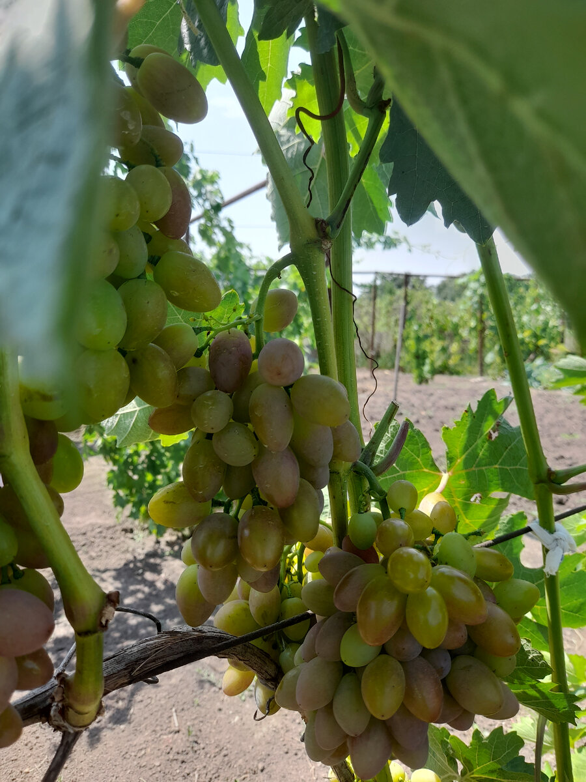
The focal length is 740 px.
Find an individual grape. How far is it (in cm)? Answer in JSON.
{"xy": [171, 88], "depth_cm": 24.4}
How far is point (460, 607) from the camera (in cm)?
26.9
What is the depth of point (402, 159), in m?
0.350
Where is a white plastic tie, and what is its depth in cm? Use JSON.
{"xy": [554, 545], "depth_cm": 37.2}
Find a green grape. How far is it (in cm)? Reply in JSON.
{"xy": [101, 382], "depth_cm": 22.4}
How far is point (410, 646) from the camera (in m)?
0.270
